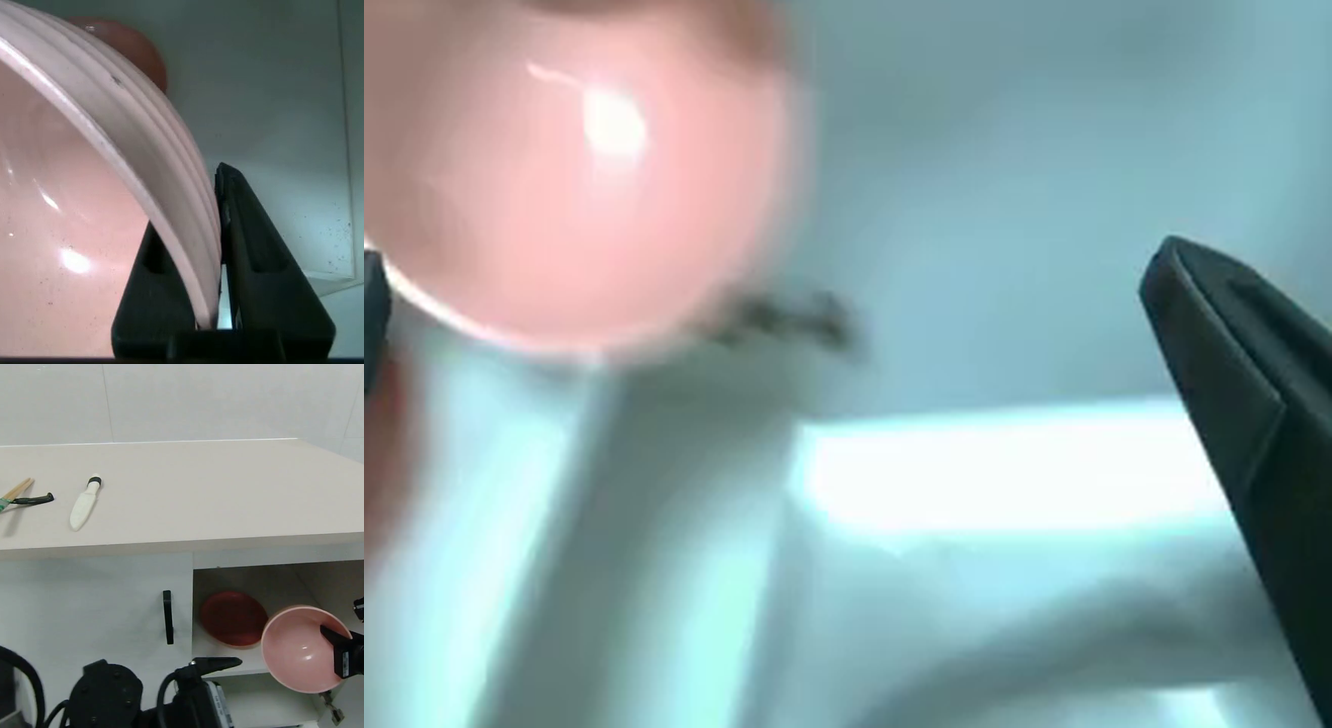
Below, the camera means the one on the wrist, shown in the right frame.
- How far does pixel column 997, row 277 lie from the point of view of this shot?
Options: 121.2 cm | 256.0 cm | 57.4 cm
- 57.4 cm
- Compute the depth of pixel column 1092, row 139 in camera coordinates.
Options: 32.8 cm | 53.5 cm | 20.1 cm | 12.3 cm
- 53.5 cm
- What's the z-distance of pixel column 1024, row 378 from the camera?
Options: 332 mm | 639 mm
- 639 mm
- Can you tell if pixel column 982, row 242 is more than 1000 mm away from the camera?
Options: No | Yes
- No
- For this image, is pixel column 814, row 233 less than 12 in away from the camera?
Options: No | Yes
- No
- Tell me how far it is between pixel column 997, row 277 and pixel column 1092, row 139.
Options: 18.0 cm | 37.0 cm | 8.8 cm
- 8.8 cm
